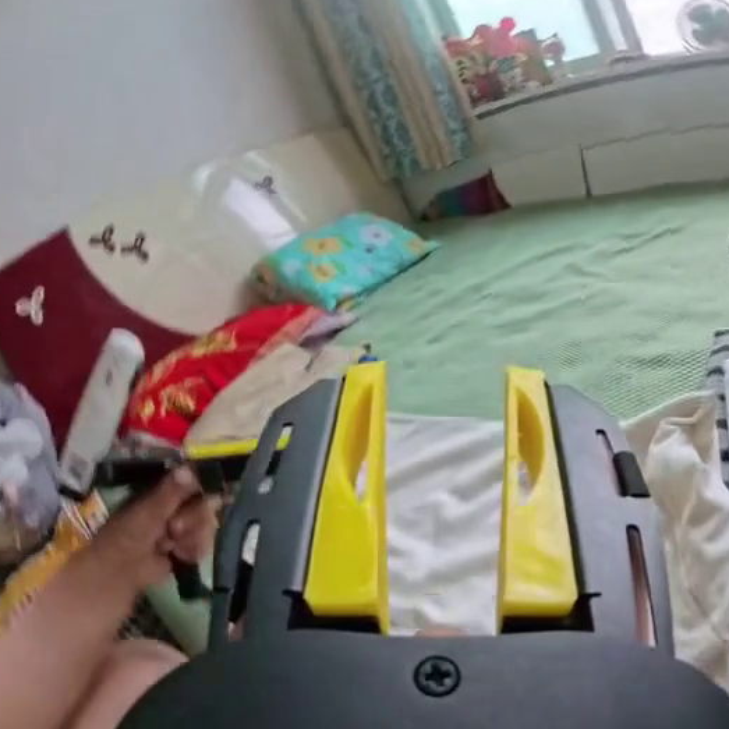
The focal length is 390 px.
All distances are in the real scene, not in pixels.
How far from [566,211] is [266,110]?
1.12 m

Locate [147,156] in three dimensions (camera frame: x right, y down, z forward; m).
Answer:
(-0.674, -0.604, 1.001)

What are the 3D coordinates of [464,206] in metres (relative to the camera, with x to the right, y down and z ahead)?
(0.386, -0.645, 1.474)

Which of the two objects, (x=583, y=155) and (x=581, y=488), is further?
(x=583, y=155)

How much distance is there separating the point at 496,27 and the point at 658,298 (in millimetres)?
1356

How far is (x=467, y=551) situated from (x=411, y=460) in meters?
0.14

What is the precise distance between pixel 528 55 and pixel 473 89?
10.12 inches

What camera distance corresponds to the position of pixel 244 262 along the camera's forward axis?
3.777 ft

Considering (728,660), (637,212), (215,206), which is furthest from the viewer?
(215,206)

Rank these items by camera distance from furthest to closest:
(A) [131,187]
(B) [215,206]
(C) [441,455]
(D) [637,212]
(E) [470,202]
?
(E) [470,202], (B) [215,206], (A) [131,187], (D) [637,212], (C) [441,455]

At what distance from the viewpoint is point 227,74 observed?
1172 millimetres

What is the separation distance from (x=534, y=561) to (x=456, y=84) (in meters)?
1.58

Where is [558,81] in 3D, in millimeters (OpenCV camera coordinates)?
(605, -987, 1017)

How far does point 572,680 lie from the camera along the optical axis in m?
0.04

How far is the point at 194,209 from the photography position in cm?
108.1

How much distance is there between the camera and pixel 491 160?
1.31 meters

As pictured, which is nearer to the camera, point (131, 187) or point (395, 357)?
point (395, 357)

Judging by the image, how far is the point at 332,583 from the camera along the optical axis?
62 mm

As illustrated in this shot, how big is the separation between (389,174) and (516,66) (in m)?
0.67

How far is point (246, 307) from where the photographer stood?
112.7cm

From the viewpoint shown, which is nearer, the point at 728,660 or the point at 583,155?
the point at 728,660

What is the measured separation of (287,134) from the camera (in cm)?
132.0

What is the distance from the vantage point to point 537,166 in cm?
121.2
